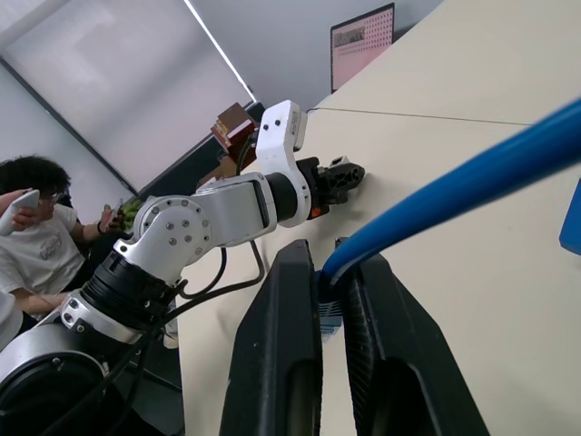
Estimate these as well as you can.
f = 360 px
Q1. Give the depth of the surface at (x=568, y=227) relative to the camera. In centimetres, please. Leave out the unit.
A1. 19

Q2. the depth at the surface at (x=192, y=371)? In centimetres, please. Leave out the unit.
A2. 35

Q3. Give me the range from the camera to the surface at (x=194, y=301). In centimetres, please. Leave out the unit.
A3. 33

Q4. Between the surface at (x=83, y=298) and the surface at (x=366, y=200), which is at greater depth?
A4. surface at (x=366, y=200)

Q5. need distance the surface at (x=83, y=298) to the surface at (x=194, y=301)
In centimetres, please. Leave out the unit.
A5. 9

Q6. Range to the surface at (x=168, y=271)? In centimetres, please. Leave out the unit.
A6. 29

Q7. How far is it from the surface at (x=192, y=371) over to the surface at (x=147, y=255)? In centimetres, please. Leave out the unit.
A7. 15

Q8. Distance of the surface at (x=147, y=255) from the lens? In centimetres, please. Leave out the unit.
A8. 28

